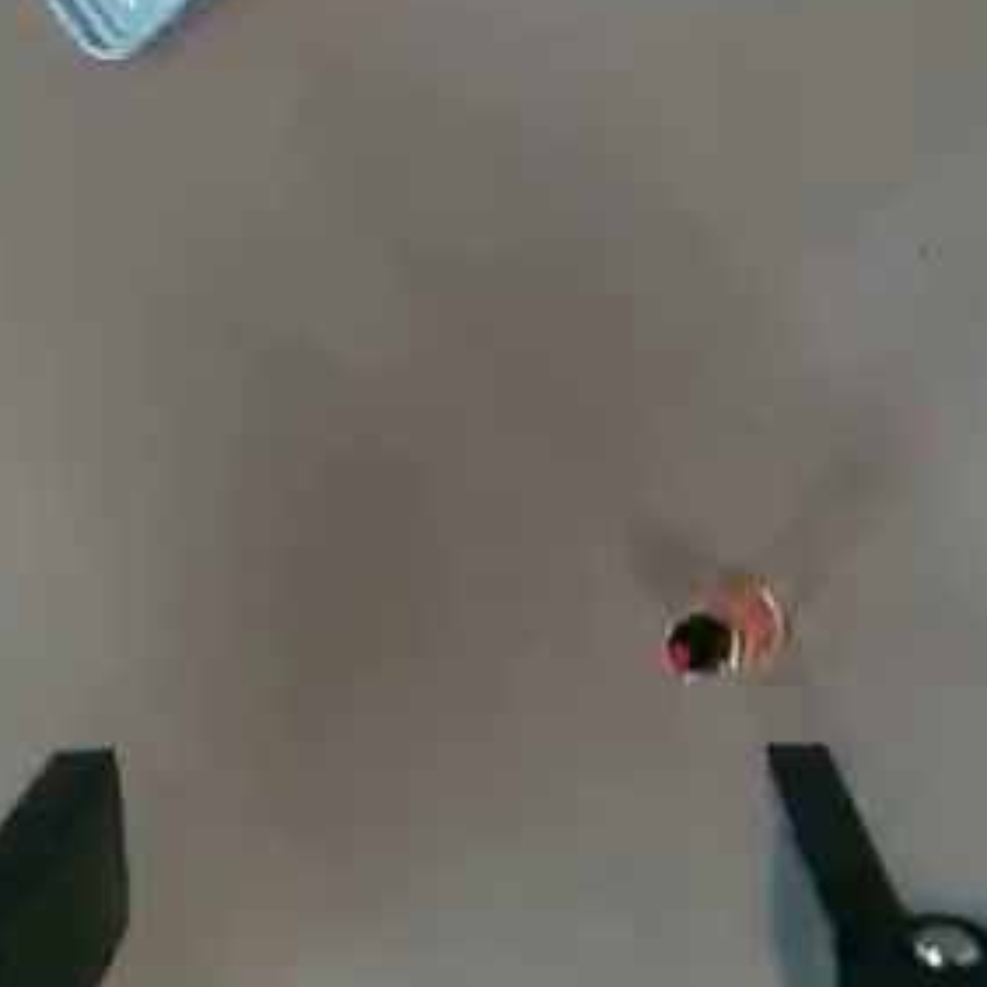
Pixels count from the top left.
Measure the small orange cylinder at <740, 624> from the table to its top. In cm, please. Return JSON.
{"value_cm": 8.9}
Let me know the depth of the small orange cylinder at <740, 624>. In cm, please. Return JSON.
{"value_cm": 52.5}
